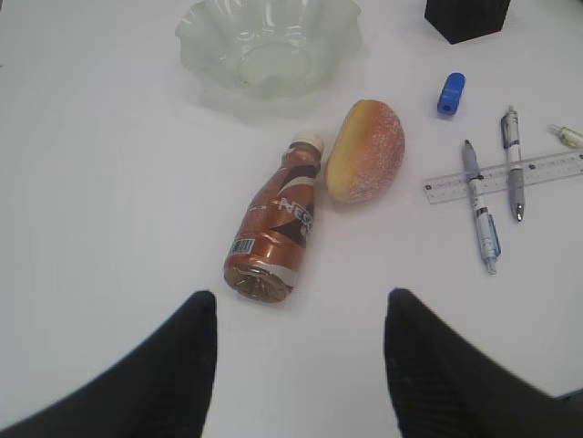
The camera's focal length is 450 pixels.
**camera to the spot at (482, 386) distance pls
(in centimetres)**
Around 7.5 cm.

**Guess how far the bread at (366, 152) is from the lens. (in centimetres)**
Around 39.0 cm.

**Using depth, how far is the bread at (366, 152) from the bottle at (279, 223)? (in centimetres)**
Around 10.4 cm.

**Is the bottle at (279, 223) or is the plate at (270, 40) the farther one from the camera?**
The plate.

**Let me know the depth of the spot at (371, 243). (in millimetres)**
Around 397 mm.

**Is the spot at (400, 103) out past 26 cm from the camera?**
Yes.

